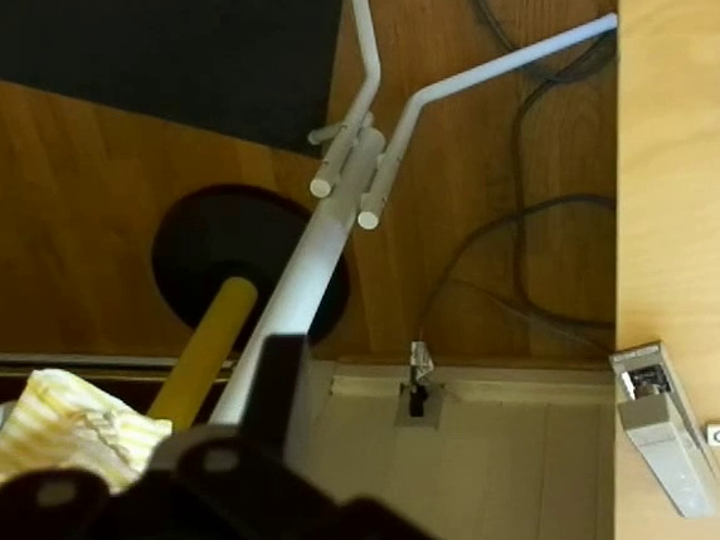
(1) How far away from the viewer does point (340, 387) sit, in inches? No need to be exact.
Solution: About 65 inches.
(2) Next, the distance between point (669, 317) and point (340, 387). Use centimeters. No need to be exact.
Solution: It comes to 110 centimeters.
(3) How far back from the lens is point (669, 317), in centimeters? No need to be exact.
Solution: About 60 centimeters.
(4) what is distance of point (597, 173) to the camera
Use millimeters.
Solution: Roughly 1370 millimeters from the viewpoint.
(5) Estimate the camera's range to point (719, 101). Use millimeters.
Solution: Its depth is about 515 millimeters.
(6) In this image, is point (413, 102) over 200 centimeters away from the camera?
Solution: No.
